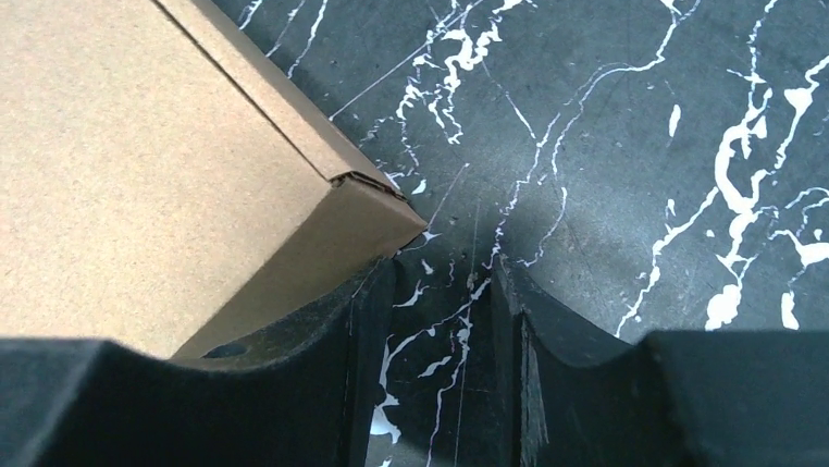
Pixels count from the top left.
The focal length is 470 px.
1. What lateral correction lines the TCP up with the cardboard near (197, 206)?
2.0 inches to the left
